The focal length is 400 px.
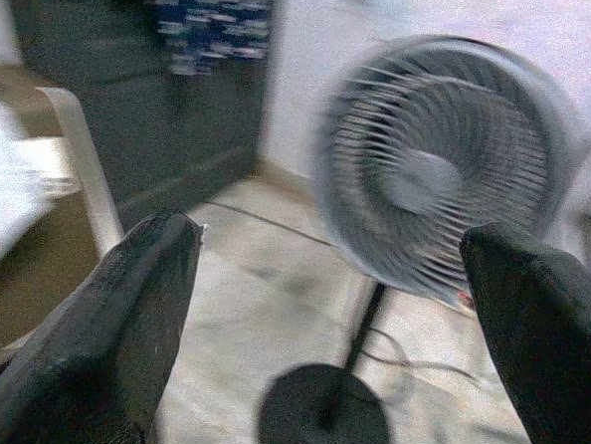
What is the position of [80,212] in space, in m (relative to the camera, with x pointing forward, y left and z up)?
(0.361, 0.193, 0.008)

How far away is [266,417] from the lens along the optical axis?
85.8 cm

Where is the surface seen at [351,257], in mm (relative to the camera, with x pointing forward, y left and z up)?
(477, -66, -42)

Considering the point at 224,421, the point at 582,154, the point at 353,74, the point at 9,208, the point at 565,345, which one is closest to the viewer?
the point at 565,345

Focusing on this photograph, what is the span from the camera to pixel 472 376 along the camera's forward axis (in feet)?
3.353

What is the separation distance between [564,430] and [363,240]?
414 millimetres

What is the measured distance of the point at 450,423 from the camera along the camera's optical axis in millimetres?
916

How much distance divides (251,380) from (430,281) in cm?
62.8

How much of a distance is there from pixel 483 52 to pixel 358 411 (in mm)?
777

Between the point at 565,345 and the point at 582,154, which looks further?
the point at 582,154

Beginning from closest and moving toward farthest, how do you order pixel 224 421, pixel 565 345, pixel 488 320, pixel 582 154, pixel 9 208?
pixel 565 345 < pixel 488 320 < pixel 9 208 < pixel 582 154 < pixel 224 421

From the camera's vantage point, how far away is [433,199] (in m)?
0.413

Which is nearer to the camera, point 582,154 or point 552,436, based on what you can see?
point 552,436

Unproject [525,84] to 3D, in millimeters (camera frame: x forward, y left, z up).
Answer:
(350, -203, 121)

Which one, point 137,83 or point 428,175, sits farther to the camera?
point 137,83

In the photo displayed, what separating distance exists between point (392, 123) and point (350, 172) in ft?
0.254

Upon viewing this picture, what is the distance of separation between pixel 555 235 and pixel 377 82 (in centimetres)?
22.6

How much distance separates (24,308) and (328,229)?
1.009 ft

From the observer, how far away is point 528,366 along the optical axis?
2.90 inches

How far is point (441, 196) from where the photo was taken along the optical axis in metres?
0.409

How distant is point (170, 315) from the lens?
0.269ft

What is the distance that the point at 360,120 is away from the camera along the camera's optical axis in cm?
43.3

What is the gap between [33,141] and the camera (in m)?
0.316
